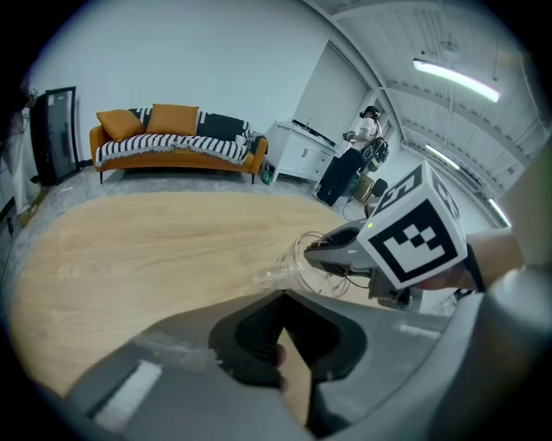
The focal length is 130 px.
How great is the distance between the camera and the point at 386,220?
2.75 inches

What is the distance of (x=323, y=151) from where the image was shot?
1767mm

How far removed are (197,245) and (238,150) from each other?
4.025 ft

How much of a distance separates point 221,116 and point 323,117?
179.6cm

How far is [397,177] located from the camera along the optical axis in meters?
3.60

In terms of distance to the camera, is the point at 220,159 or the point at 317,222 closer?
the point at 317,222

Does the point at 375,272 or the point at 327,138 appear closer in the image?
the point at 375,272

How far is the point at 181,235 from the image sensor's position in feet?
0.68

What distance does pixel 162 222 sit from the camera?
0.683ft

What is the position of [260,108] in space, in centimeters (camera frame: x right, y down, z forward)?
(-25.1, -153.0, 138.1)

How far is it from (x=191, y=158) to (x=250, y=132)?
2.700ft

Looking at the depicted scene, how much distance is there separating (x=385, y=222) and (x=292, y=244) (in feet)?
0.78

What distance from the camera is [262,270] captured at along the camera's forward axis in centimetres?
22.2

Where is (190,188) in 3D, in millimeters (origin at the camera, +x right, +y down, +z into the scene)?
(-814, -323, 1028)

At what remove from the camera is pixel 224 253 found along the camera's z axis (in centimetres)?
21.9

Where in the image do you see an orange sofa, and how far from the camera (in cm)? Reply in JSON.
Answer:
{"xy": [176, 141], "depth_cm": 81.6}

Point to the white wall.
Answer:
(191, 51)

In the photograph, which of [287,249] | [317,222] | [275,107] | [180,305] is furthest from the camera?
[275,107]

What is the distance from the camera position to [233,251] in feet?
0.75
